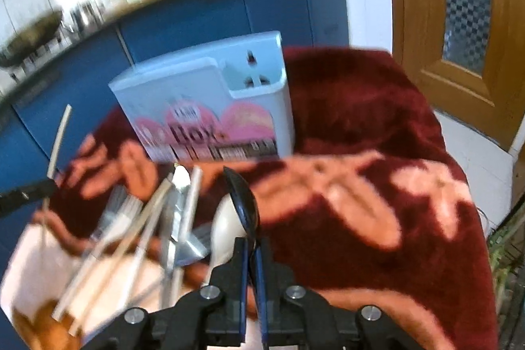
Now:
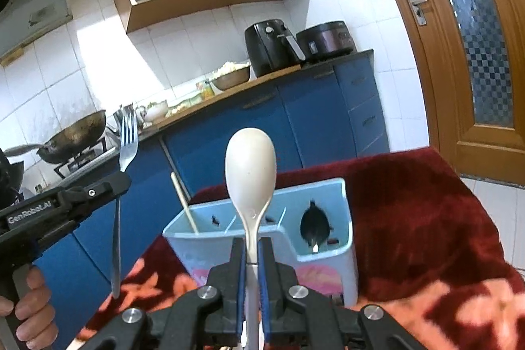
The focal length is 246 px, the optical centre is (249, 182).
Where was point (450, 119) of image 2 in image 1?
[416, 48]
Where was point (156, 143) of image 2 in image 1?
[112, 32]
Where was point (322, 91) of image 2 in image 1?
out of view
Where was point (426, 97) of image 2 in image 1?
[396, 21]
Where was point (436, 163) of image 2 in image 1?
[384, 60]
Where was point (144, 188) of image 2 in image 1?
[97, 76]
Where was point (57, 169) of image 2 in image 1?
[12, 73]
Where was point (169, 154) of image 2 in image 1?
[123, 41]
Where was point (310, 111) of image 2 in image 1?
[271, 11]
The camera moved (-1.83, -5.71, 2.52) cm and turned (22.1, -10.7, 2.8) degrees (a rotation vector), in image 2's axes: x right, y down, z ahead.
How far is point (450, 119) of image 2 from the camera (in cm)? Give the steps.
In image 1: (416, 48)
Lens distortion: too large to triangulate
Estimated depth ~ 95.8 cm
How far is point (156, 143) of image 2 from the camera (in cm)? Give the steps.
In image 1: (112, 32)
Lens distortion: too large to triangulate
Estimated depth ~ 67.6 cm
